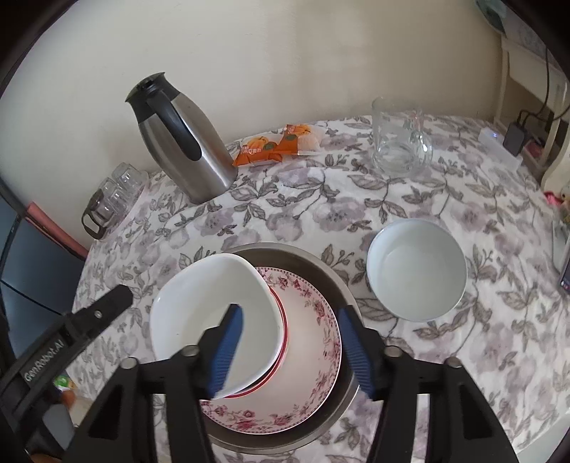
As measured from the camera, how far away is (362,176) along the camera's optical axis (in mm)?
315

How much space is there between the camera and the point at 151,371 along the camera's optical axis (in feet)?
0.204

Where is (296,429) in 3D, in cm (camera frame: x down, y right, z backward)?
(15.8, 0.7, -14.7)

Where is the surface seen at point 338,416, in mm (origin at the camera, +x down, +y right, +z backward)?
(140, 42, -143)

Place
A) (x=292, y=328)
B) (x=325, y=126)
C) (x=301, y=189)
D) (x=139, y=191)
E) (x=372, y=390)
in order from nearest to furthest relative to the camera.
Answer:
(x=372, y=390)
(x=292, y=328)
(x=301, y=189)
(x=325, y=126)
(x=139, y=191)

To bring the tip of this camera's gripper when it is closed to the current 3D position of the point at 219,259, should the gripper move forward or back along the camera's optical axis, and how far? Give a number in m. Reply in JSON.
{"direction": "forward", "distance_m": 0.046}

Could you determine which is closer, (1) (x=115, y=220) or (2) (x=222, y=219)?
(2) (x=222, y=219)

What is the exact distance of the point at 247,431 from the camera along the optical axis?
0.152 m

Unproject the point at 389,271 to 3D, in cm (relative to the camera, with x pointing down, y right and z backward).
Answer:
(2.4, 11.5, -23.2)

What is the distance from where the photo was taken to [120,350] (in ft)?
0.996

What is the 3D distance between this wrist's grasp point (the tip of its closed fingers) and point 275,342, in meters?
0.026

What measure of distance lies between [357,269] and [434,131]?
368mm

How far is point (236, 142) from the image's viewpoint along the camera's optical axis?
500 millimetres

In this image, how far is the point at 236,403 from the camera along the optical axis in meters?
0.188

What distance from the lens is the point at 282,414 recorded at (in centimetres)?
17.0

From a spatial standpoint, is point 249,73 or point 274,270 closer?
point 274,270

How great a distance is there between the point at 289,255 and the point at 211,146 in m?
0.260

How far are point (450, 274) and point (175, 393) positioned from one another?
25.7 centimetres

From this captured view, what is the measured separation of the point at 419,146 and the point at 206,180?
0.361m

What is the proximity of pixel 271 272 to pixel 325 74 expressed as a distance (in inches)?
17.77

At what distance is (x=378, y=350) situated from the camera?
0.074 meters

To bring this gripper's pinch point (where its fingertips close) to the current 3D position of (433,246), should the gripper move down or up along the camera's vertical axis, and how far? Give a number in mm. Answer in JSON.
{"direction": "up", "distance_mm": 42}

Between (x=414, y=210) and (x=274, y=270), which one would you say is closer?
(x=274, y=270)

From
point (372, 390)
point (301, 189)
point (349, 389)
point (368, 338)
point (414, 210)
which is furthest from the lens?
point (301, 189)

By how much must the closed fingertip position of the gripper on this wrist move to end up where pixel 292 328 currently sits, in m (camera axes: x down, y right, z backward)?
(0.048, 0.003, -0.100)

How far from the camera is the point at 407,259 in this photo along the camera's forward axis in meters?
0.229

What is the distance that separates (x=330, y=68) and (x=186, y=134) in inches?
13.92
